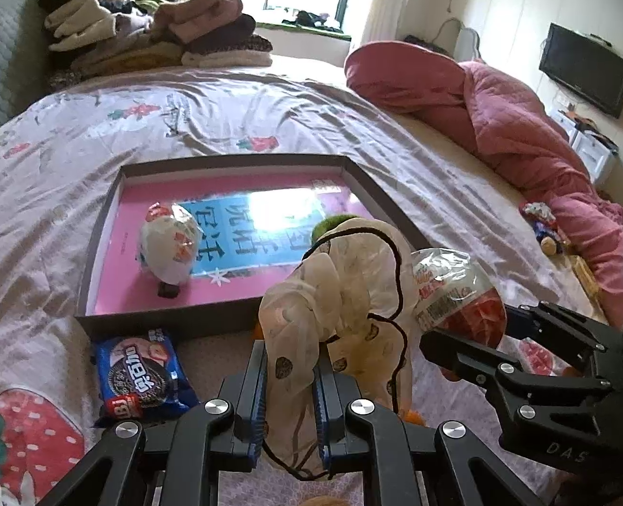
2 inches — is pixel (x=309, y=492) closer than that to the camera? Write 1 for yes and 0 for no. 0
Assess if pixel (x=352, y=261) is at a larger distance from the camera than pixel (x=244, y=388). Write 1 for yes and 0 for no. 1
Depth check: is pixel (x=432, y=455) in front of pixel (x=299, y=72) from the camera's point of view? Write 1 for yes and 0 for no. 1
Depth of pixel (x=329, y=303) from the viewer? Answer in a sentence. The distance between the camera and pixel (x=329, y=303) comes out to 4.3 inches.
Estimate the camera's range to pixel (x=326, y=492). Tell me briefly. The scene depth at pixel (x=326, y=492) is 5.2 inches.
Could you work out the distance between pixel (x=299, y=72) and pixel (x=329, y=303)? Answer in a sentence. Pixel (x=329, y=303) lies at a distance from pixel (x=299, y=72) of about 46.7 inches.
